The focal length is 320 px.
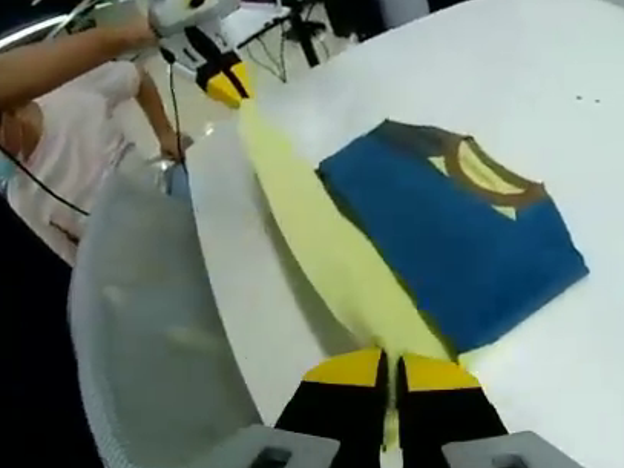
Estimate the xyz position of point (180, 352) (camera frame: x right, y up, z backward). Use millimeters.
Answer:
(-155, -134, -333)

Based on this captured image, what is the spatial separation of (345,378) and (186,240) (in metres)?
0.446

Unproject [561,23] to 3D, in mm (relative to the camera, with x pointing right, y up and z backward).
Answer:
(541, 479, -454)

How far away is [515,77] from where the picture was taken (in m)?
0.408

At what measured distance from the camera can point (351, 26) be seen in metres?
2.314

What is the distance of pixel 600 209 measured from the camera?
0.249 meters

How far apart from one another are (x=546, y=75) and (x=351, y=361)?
0.552 metres

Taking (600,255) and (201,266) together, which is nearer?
(600,255)

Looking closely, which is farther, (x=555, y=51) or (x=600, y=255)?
(x=555, y=51)

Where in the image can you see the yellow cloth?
(322, 235)

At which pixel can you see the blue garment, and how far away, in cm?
(468, 235), 29.5 cm

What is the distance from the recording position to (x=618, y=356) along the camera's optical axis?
17.5 centimetres

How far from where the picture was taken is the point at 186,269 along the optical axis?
441 mm

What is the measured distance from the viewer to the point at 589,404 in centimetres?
17.1

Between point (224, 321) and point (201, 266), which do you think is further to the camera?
point (201, 266)

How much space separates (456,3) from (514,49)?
1911 millimetres

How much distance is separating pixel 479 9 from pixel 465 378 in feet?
2.834

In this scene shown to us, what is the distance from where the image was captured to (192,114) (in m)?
2.754

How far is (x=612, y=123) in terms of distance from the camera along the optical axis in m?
0.288

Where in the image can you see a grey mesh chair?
(155, 326)
